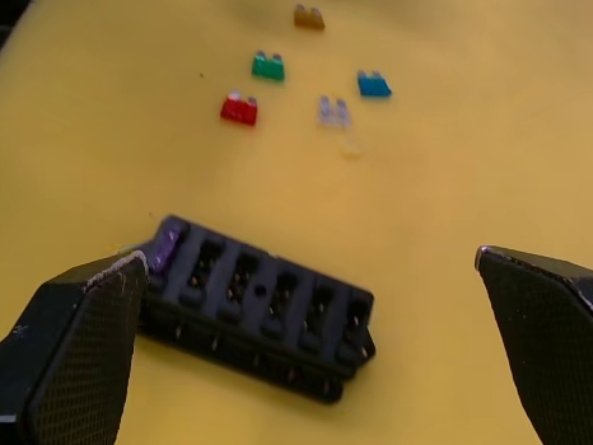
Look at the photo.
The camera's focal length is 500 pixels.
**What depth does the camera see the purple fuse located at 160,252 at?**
Around 181 millimetres.

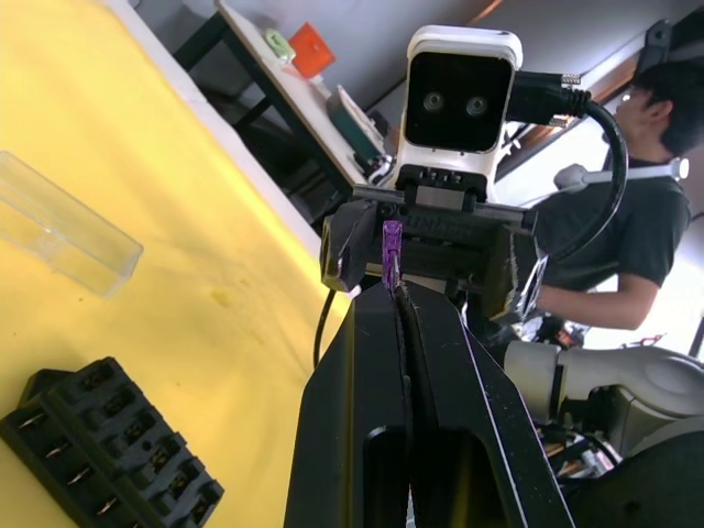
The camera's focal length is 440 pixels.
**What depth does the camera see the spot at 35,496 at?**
Around 168 millimetres.

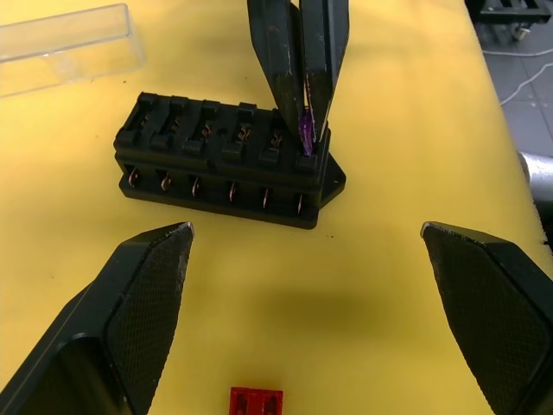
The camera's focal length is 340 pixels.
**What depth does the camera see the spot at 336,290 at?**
Around 136 millimetres.

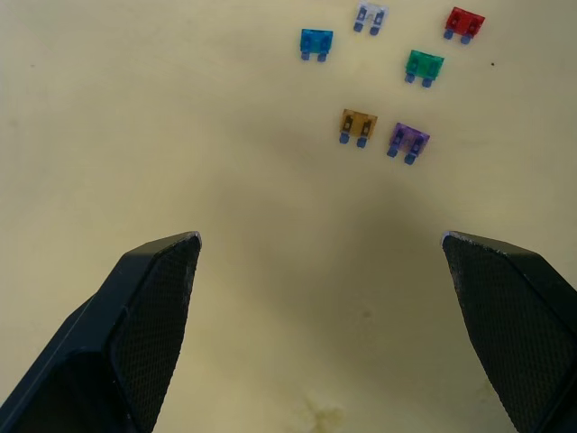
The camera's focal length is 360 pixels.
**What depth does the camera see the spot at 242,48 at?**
Around 208 millimetres.

